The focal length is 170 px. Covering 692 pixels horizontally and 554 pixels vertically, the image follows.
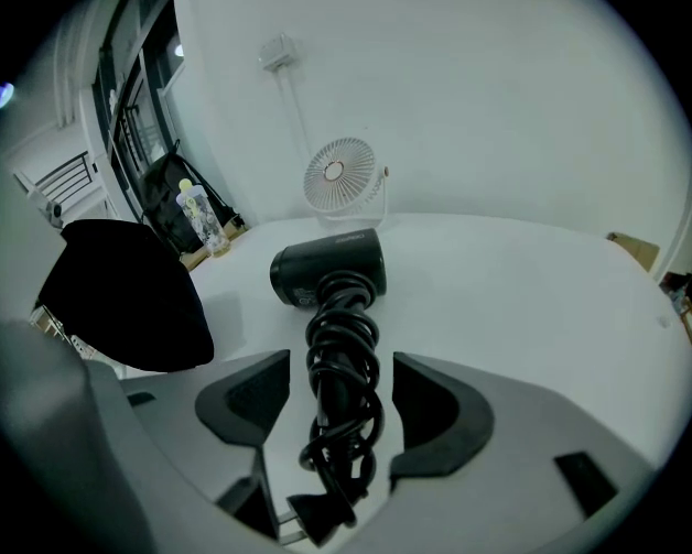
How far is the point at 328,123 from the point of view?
1.101 ft

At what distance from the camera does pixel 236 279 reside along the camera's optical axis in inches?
12.28

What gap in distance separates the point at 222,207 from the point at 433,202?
0.801 m

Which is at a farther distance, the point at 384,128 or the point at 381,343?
the point at 384,128

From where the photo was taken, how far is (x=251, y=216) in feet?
1.945

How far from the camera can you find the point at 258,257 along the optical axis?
1.193 ft

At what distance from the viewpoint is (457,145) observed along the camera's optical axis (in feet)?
0.930

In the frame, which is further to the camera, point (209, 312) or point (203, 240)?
point (203, 240)

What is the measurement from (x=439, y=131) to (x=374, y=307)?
16.54 inches

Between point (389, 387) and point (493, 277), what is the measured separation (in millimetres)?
191

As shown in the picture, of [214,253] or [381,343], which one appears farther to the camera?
[214,253]

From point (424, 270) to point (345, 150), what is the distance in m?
0.243

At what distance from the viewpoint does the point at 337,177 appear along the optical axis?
25.6cm

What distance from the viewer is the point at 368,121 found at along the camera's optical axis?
0.311 metres

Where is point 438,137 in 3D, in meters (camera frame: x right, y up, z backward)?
(0.217, 0.322, -0.288)

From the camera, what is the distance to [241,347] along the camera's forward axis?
0.610 feet

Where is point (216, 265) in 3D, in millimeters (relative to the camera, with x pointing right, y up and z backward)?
(-360, 29, -391)
